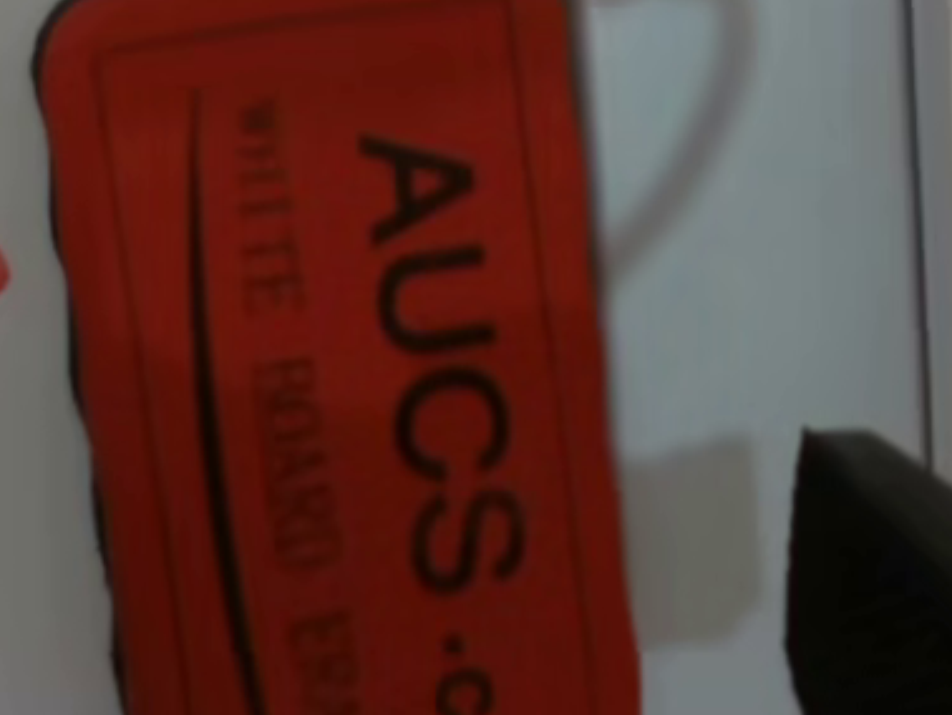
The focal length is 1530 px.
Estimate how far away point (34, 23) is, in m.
0.177
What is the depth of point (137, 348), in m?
0.164
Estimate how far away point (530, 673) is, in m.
0.175
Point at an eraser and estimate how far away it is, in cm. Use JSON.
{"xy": [321, 177], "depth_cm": 16.5}
